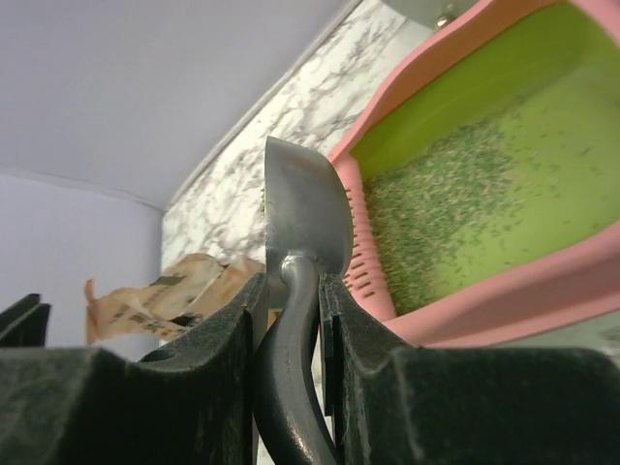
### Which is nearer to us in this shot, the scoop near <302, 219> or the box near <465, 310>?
The scoop.

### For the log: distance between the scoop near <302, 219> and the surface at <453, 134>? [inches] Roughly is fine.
Around 15 inches.

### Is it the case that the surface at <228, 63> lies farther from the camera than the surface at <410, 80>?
Yes.

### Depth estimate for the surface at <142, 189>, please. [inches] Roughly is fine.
Around 43 inches.

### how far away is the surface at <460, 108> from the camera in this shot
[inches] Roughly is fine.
Around 18 inches.

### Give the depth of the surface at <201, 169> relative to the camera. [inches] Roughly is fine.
Around 40 inches.

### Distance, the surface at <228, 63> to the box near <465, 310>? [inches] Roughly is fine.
Around 28 inches.

